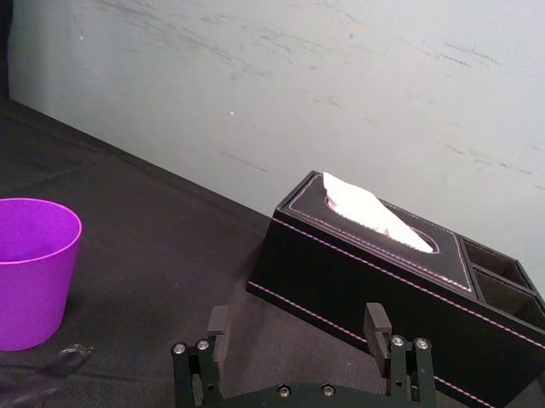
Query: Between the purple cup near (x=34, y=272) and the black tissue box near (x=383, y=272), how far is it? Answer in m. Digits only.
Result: 0.236
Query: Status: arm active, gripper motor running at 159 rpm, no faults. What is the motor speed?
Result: 159 rpm
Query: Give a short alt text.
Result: A robot gripper facing a tissue box and a cup on a dark surface by a pale, scuffed wall.
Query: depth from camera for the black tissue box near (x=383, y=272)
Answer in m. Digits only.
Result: 0.270
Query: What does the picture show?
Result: It shows a gripper's view of a dark tabletop with a purple cup on the left and a black stitched tissue box on the right, against a scuffed pale wall.
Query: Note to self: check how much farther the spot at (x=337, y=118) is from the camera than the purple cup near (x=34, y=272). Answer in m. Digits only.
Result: 0.451
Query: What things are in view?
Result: A purple cup, a black tissue box with side compartments, a clear shiny object at the left edge, and black gripper jaws.
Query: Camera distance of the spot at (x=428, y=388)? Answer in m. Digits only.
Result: 0.132
